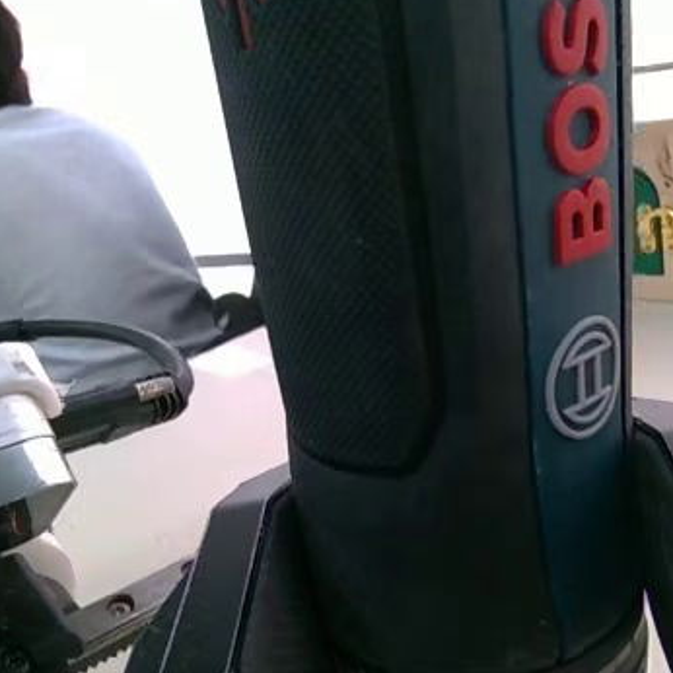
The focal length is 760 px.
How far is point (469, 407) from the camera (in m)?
0.065
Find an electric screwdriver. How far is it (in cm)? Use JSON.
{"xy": [428, 123], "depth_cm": 5.8}
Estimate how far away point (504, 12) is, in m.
0.057
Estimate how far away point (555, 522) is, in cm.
7.2
